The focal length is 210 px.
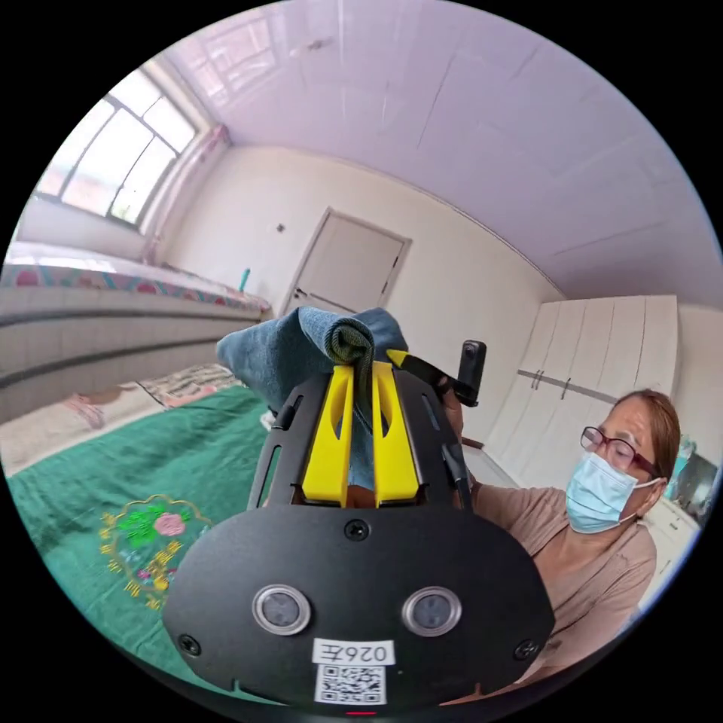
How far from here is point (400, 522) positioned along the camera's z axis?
0.05 meters

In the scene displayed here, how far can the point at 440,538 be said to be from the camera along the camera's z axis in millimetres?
44

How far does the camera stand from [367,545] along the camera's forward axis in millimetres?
43

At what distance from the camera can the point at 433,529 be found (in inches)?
1.83

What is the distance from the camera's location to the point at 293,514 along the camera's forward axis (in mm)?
49

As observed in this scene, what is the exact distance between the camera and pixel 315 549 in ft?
0.14

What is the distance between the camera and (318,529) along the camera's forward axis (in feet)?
0.15

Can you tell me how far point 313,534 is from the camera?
0.04m

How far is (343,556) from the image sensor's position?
0.04m
